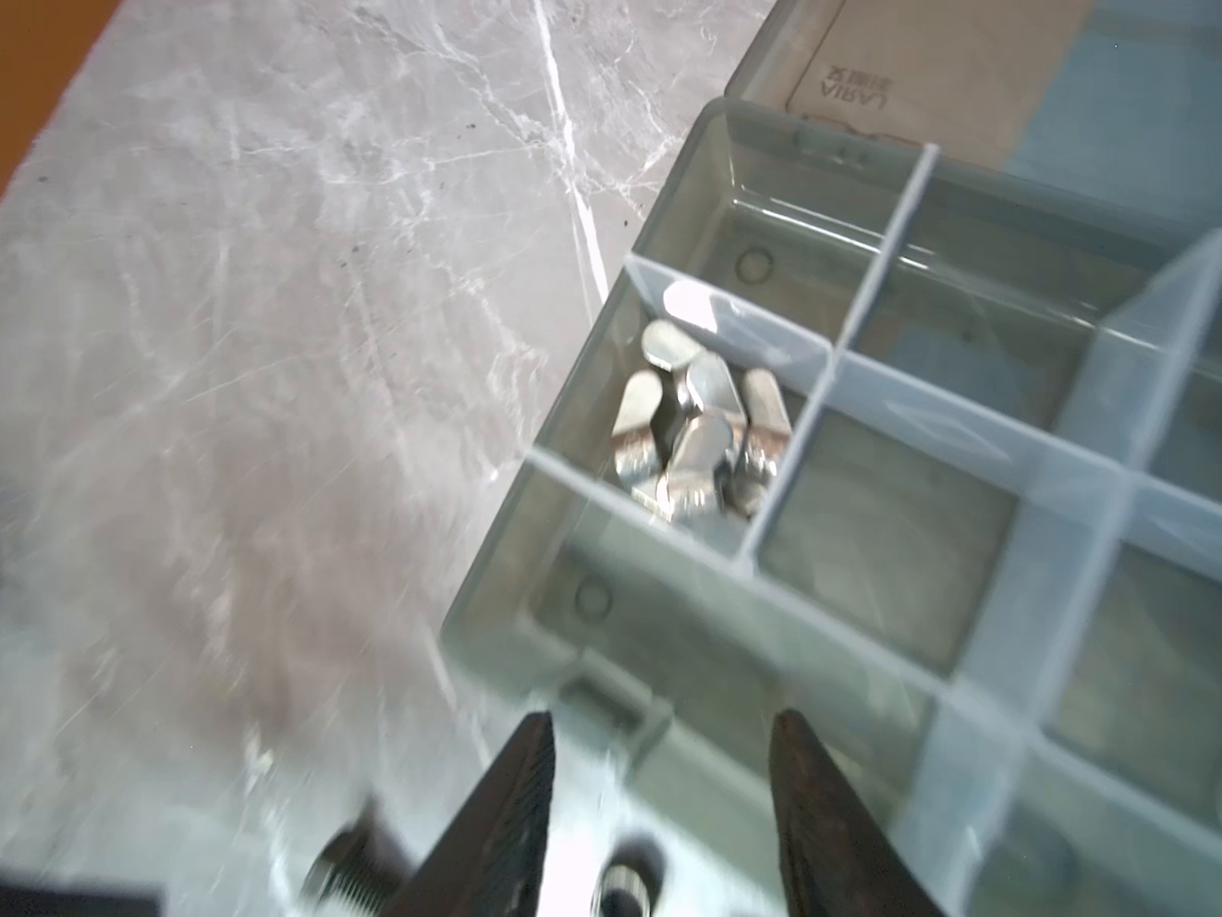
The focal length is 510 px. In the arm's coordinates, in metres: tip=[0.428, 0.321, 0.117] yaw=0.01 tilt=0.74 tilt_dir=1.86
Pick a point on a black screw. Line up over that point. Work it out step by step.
Black screw: at (344, 876)
Going straight down, the gripper lands at: (720, 657)
Error right in the image ≈ -0.139 m
Error up in the image ≈ -0.074 m
Image right, in the arm's axes = (cos(yaw), sin(yaw)) = (cos(0.01), sin(0.01)) = (1.000, 0.010)
Image up, in the arm's axes = (-sin(yaw), cos(yaw)) = (-0.010, 1.000)
Move = error right × image right + error up × image up = -0.139 × (1.000, 0.010) + (-0.074) × (-0.010, 1.000) = (-0.138, -0.075) m
Goal = tip + move = (0.428, 0.321) + (-0.138, -0.075) = (0.290, 0.246) m
Distance to move = √((-0.138)² + (-0.075)²) = 0.157 m
Lined up before the move (within 0.02 m)? 0.157 ≥ 0.02, so no
